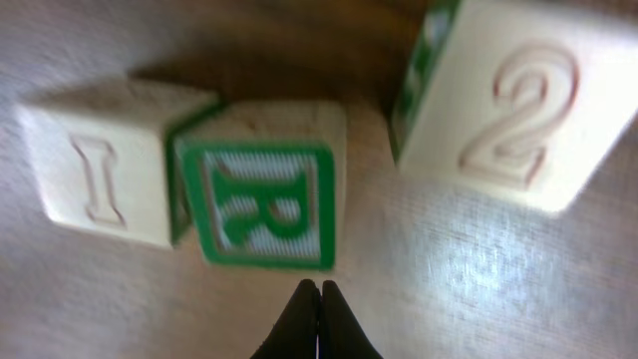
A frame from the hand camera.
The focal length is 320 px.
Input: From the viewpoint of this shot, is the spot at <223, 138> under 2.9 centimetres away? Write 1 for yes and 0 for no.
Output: 0
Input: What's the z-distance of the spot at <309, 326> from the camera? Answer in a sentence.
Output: The distance between the lens and the spot at <309, 326> is 6.8 centimetres.
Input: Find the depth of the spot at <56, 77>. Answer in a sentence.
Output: The distance between the camera and the spot at <56, 77> comes out to 9.2 centimetres.
